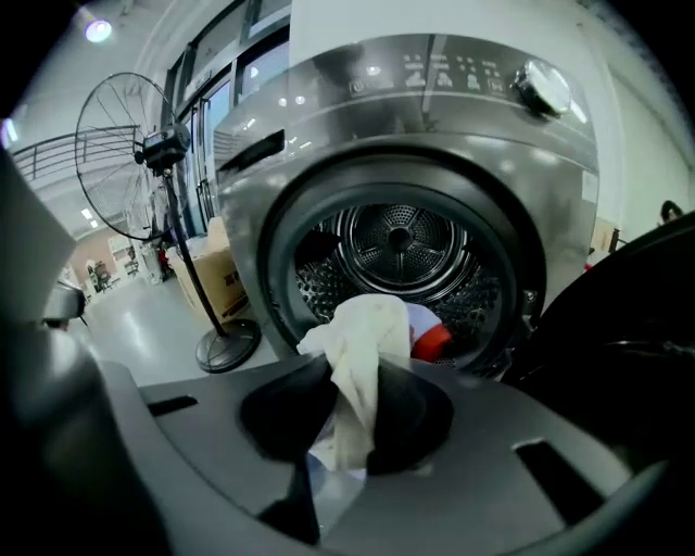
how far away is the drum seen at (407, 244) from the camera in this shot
Approx. 24.9 inches.
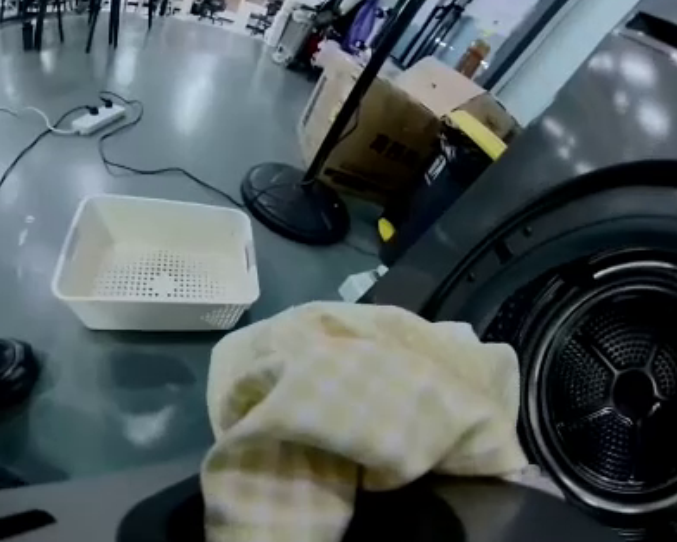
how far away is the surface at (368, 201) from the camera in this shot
Approx. 50.8 inches.
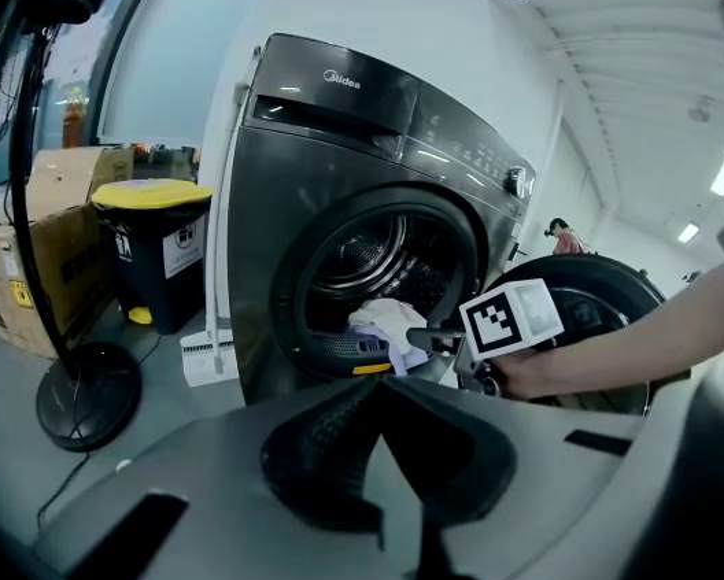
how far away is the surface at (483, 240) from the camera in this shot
Approx. 14.9 inches.
